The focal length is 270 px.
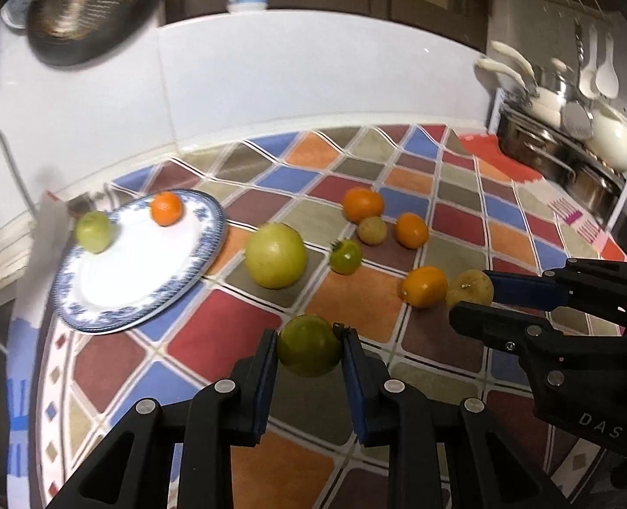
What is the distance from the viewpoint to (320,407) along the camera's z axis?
14.4cm

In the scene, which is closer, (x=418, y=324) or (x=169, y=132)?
(x=418, y=324)

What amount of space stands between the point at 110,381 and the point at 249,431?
166mm

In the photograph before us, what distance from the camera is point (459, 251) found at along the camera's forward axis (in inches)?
9.78

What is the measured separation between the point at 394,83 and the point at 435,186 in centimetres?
23.0

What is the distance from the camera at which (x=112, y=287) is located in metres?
0.209

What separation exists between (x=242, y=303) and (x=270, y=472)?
12.7cm

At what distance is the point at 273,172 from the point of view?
370mm

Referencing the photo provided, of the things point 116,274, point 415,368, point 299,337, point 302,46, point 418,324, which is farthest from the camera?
point 302,46

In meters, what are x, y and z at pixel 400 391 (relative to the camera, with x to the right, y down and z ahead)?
(0.027, 0.042, 0.072)

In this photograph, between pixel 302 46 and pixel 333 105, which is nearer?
pixel 302 46

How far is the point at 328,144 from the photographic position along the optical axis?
1.322 feet

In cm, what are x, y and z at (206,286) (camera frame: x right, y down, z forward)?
(-9.1, 2.6, 21.5)

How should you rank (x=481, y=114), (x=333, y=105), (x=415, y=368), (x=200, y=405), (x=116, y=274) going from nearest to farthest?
(x=200, y=405) → (x=415, y=368) → (x=116, y=274) → (x=333, y=105) → (x=481, y=114)

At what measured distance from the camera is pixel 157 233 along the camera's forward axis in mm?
268

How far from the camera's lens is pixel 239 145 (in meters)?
0.360

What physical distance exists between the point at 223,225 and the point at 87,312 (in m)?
0.162

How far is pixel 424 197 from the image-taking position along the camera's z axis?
325 mm

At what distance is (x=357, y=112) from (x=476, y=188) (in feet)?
0.794

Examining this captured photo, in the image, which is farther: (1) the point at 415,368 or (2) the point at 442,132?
(2) the point at 442,132

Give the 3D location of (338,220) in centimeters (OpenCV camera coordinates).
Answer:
(2.6, -3.6, 28.2)

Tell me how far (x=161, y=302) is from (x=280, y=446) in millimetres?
138

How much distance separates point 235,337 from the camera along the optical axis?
0.180 metres
